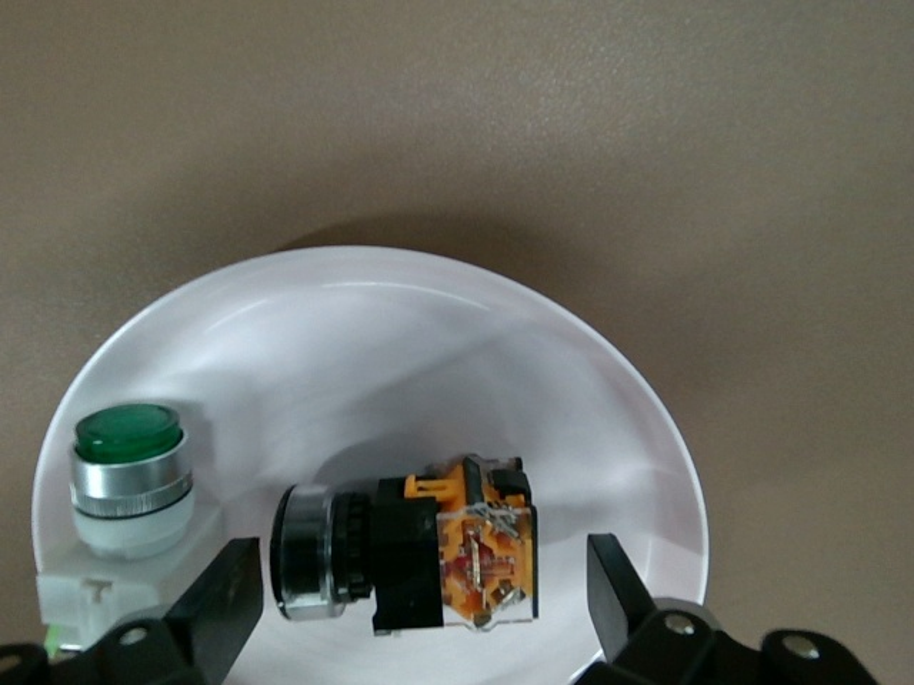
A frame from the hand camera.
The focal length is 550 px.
Would pushing the green button @ column 130, row 478 to the right, as seen from the camera, move it toward the orange switch @ column 407, row 561?
(A) yes
(B) no
A
Reading the camera's view from left to right, is the gripper reached before the green button @ column 130, row 478?
(A) yes
(B) no
B
